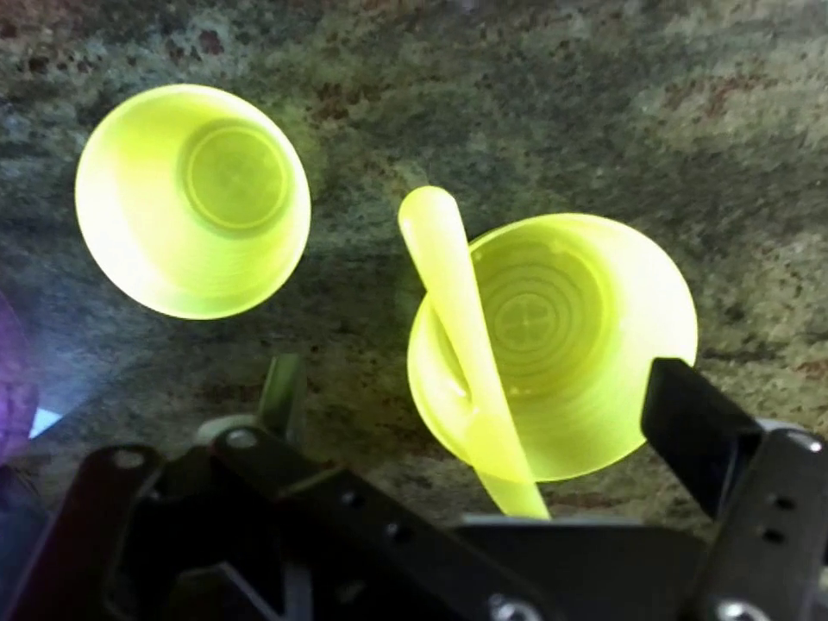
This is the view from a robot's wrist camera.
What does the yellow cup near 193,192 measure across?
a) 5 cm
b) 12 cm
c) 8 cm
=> c
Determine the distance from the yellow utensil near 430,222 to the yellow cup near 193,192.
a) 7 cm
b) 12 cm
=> b
